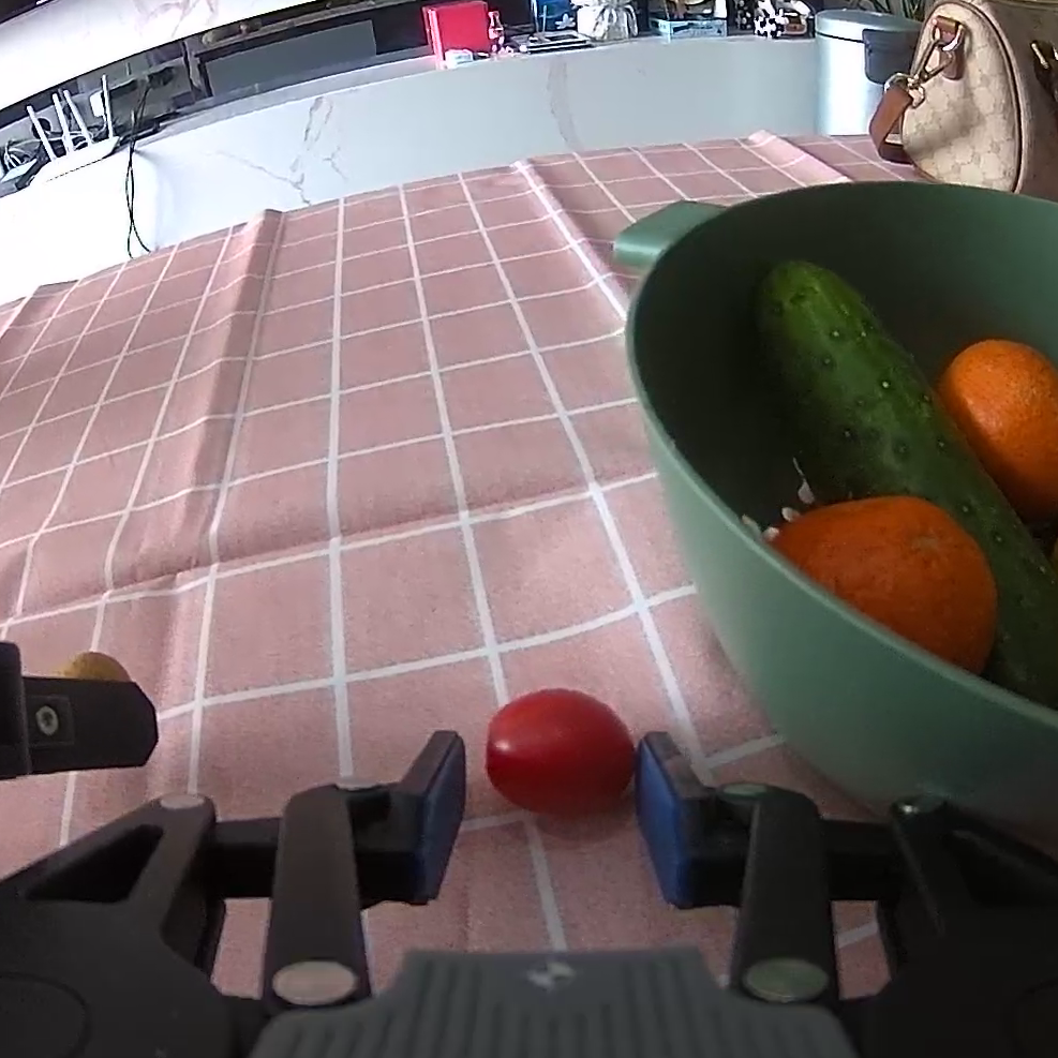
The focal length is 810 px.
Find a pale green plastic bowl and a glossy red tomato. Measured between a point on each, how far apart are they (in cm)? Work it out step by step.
Pale green plastic bowl: pixel (954, 266), depth ≈ 20.3 cm
Glossy red tomato: pixel (562, 755), depth ≈ 14.6 cm
Difference in the image plane ≈ 16.8 cm
Depth difference = 20.3 − 14.6 = 5.7 cm
Total distance = √(difference in the image plane² + depth difference²) = √(16.8² + 5.7²) = 17.7 cm
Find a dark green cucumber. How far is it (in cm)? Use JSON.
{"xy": [872, 426], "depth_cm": 15.5}
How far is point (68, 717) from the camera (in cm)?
11.8
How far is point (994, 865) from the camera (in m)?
0.07
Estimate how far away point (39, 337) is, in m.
0.39
